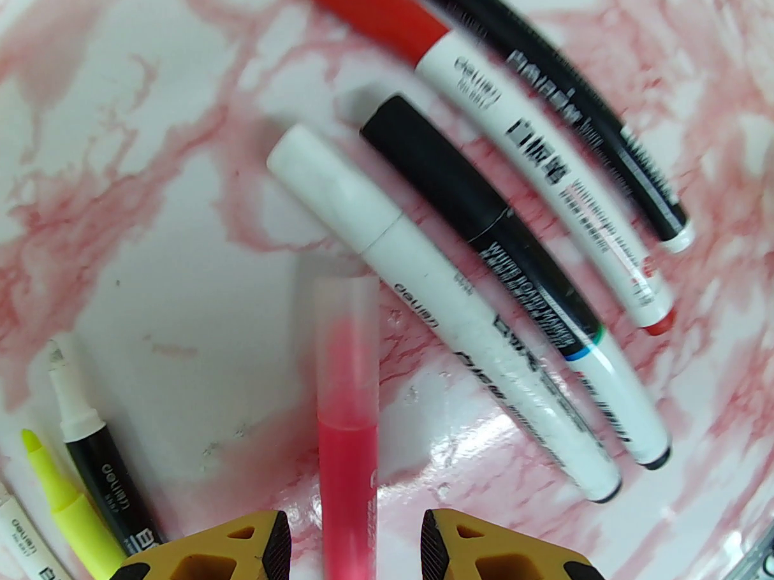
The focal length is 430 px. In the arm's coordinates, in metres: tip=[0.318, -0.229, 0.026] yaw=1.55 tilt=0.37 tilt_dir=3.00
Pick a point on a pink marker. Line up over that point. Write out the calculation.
Pink marker: pixel (348, 483)
Going straight down, the gripper lands at: (329, 491)
Offset right in the picture ≈ 0.005 m
Offset up in the picture ≈ 0.002 m
Picture right, in the arm's axes = (cos(yaw), sin(yaw)) = (cos(1.55), sin(1.55)) = (0.021, 1.000)
Picture up, in the arm's axes = (-sin(yaw), cos(yaw)) = (-1.000, 0.021)
Move = offset right × picture right + offset up × picture up = 0.005 × (0.021, 1.000) + 0.002 × (-1.000, 0.021) = (-0.002, 0.005) m
Goal = tip + move = (0.318, -0.229) + (-0.002, 0.005) = (0.316, -0.224) m
Distance to move = √((-0.002)² + 0.005²) = 0.005 m
Lined up before the move (within 0.02 m)? 0.005 < 0.02, so yes
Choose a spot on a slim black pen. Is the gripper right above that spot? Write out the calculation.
Slim black pen: pixel (571, 113)
Going straight down, the gripper lands at: (329, 491)
Offset right in the picture ≈ 0.067 m
Offset up in the picture ≈ 0.101 m
Picture right, in the arm's axes = (cos(yaw), sin(yaw)) = (cos(1.55), sin(1.55)) = (0.021, 1.000)
Picture up, in the arm's axes = (-sin(yaw), cos(yaw)) = (-1.000, 0.021)
Move = offset right × picture right + offset up × picture up = 0.067 × (0.021, 1.000) + 0.101 × (-1.000, 0.021) = (-0.100, 0.069) m
Goal = tip + move = (0.318, -0.229) + (-0.100, 0.069) = (0.218, -0.160) m
Distance to move = √((-0.100)² + 0.069²) = 0.121 m
Lined up (within 0.02 m)? 0.121 ≥ 0.02, so no
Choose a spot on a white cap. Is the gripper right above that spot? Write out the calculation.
White cap: pixel (334, 184)
Going straight down, the gripper lands at: (329, 491)
Offset right in the picture ≈ 0.001 m
Offset up in the picture ≈ 0.074 m
Picture right, in the arm's axes = (cos(yaw), sin(yaw)) = (cos(1.55), sin(1.55)) = (0.021, 1.000)
Picture up, in the arm's axes = (-sin(yaw), cos(yaw)) = (-1.000, 0.021)
Move = offset right × picture right + offset up × picture up = 0.001 × (0.021, 1.000) + 0.074 × (-1.000, 0.021) = (-0.074, 0.003) m
Goal = tip + move = (0.318, -0.229) + (-0.074, 0.003) = (0.244, -0.226) m
Distance to move = √((-0.074)² + 0.003²) = 0.074 m
Lined up (within 0.02 m)? 0.074 ≥ 0.02, so no
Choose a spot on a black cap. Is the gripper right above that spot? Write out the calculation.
Black cap: pixel (430, 165)
Going straight down, the gripper lands at: (329, 491)
Offset right in the picture ≈ 0.023 m
Offset up in the picture ≈ 0.080 m
Picture right, in the arm's axes = (cos(yaw), sin(yaw)) = (cos(1.55), sin(1.55)) = (0.021, 1.000)
Picture up, in the arm's axes = (-sin(yaw), cos(yaw)) = (-1.000, 0.021)
Move = offset right × picture right + offset up × picture up = 0.023 × (0.021, 1.000) + 0.080 × (-1.000, 0.021) = (-0.080, 0.025) m
Goal = tip + move = (0.318, -0.229) + (-0.080, 0.025) = (0.238, -0.204) m
Distance to move = √((-0.080)² + 0.025²) = 0.084 m
Lined up (within 0.02 m)? 0.084 ≥ 0.02, so no
